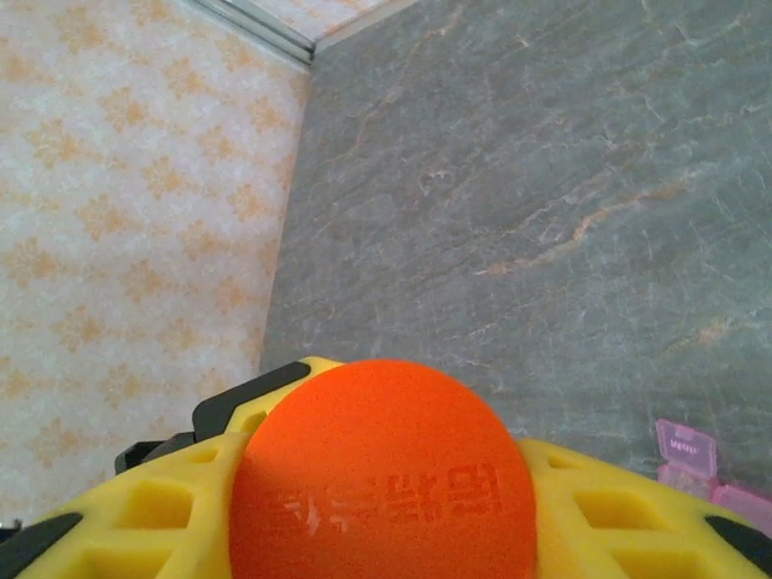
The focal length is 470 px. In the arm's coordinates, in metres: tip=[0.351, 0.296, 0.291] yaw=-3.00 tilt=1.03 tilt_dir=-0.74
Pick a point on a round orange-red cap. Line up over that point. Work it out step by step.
Round orange-red cap: pixel (381, 471)
Spot straight below the gripper: (733, 430)
Error right in the picture ≈ 0.016 m, ignoring height (the point only appears left of the landing spot because of the viewpoint)
Error up in the picture ≈ 0.002 m
Picture right, in the arm's axes = (cos(yaw), sin(yaw)) = (cos(-3.00), sin(-3.00)) = (-0.990, -0.141)
Picture up, in the arm's axes = (-sin(yaw), cos(yaw)) = (0.141, -0.990)
Move = error right · picture right + error up · picture up = 0.016 · (-0.990, -0.141) + 0.002 · (0.141, -0.990) = (-0.016, -0.004) m
Goal = tip + move = (0.351, 0.296) + (-0.016, -0.004) = (0.335, 0.292) m
Distance to move = √((-0.016)² + (-0.004)²) = 0.016 m
Lined up before the move (within 0.02 m)? 0.016 < 0.02, so yes
